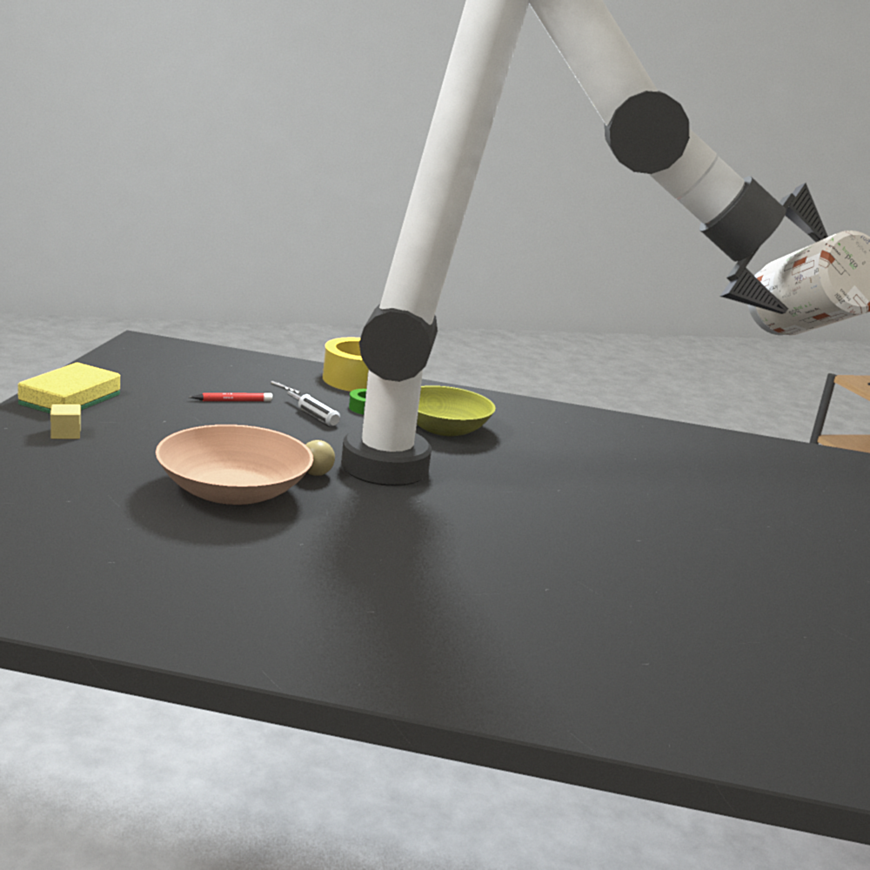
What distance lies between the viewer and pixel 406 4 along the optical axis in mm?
4172

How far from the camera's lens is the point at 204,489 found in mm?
1037

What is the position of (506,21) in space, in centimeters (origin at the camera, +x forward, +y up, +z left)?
(101.1, 40.2, -7.0)

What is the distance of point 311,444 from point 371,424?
0.072 meters

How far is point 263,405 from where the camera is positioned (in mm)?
1361

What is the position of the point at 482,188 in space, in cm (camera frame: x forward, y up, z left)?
(456.1, 108.0, -20.8)

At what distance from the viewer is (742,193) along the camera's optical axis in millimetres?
1048

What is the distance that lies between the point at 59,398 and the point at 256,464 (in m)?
0.268

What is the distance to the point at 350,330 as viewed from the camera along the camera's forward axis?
4.540m

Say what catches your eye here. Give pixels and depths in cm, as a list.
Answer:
- ball (320, 458): 115.4 cm
- sponge (69, 387): 126.1 cm

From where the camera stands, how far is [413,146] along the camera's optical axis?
440.0 centimetres

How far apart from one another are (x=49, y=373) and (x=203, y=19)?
10.164ft

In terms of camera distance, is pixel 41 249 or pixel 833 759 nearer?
pixel 833 759

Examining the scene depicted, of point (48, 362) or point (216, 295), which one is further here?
point (216, 295)

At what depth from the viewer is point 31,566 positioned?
3.024ft

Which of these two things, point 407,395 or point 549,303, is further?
point 549,303

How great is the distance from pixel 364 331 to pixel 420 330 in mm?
60

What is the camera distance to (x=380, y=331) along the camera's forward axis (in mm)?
1115
